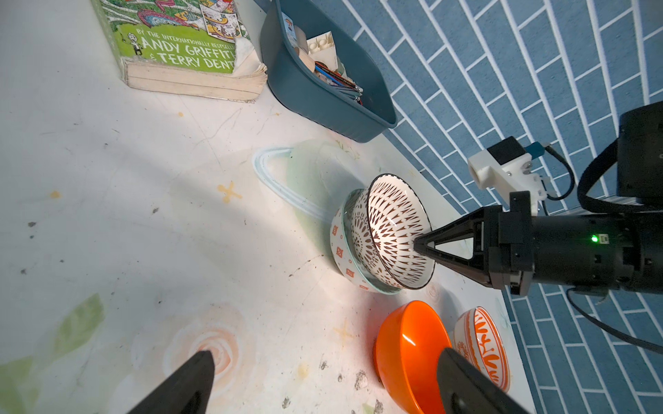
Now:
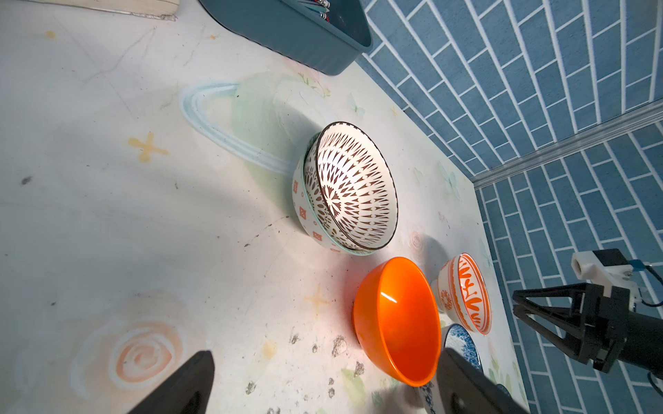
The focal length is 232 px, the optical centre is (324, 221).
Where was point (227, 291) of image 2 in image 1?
[273, 312]
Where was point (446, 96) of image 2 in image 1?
[459, 163]
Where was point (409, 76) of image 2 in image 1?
[426, 144]
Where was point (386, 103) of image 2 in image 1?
[405, 165]
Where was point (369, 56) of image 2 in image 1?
[393, 129]
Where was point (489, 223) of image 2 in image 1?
hidden
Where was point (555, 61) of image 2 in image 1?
[556, 141]
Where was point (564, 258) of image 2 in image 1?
[586, 325]
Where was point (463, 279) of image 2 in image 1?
[479, 334]
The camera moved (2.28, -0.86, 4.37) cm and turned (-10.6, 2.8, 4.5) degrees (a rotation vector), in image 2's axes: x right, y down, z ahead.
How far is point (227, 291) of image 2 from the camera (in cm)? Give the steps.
Same point in image 1: (273, 312)
Lens distortion: small
With the camera's turn undone = (273, 312) rotated by (10.6, -2.8, -4.5) degrees = (269, 270)
Parallax in x = 269 - 227 = 42 px
Pixels from centre = 269 - 324 = -55 px
Depth = (focal length × move right - pixels from centre × move ahead) / parallax = (232 × 2.28 - (-55) × 4.37) / 42 = (528.96 - (-240.35)) / 42 = 769.31 / 42 = 18.3 cm
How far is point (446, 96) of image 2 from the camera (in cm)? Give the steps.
Same point in image 1: (459, 163)
Lens distortion: small, but non-square pixels can throw off triangulation
Depth ≈ 54.3 cm
